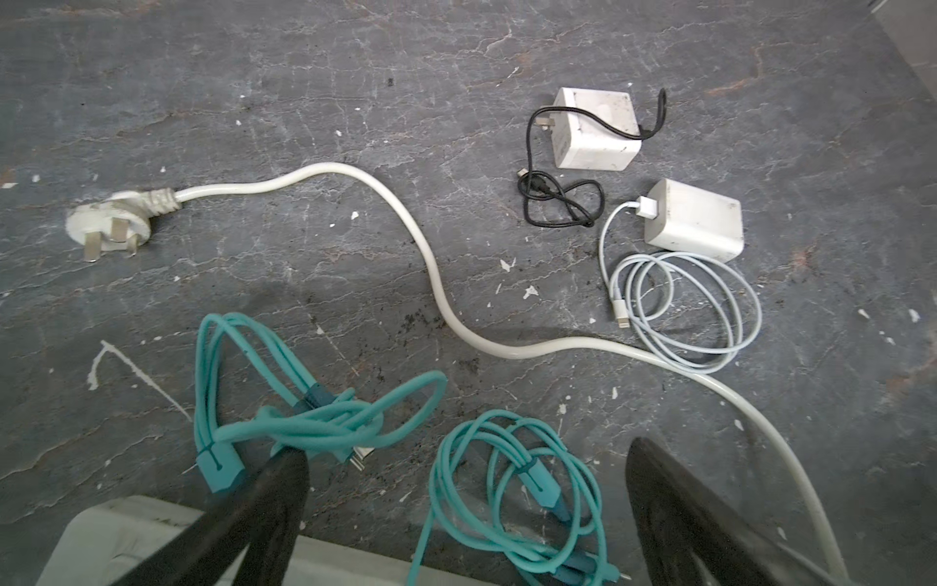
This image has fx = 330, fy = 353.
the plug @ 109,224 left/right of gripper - left
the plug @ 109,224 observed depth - 19 centimeters
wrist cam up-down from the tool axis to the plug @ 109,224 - 3 centimeters up
